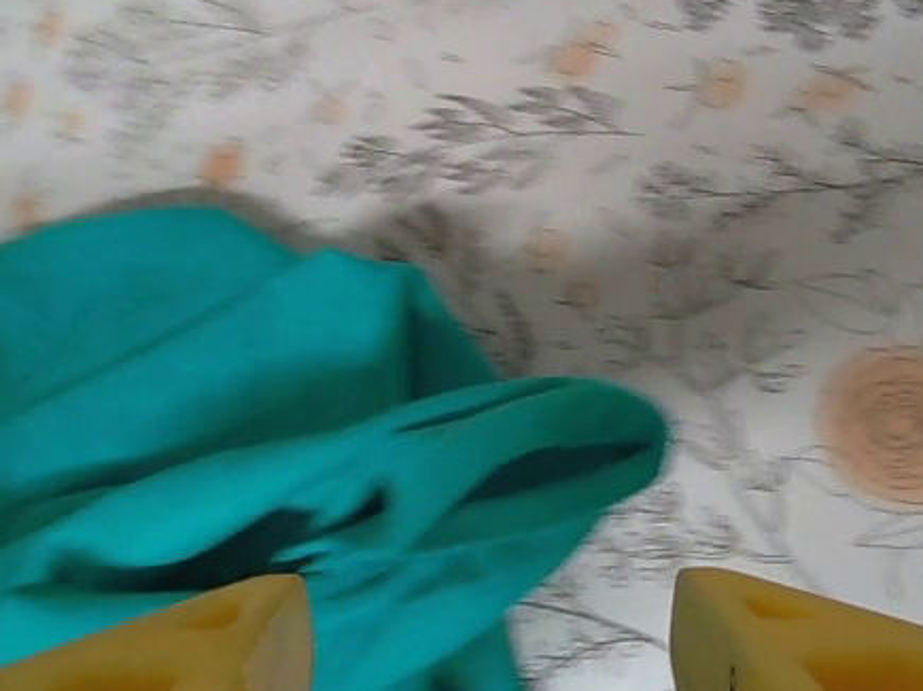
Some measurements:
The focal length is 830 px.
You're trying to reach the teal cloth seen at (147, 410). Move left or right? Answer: left
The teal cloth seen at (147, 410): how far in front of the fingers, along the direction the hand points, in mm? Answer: 134 millimetres
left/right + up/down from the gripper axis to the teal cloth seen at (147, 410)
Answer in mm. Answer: 97 millimetres left, then 60 millimetres down
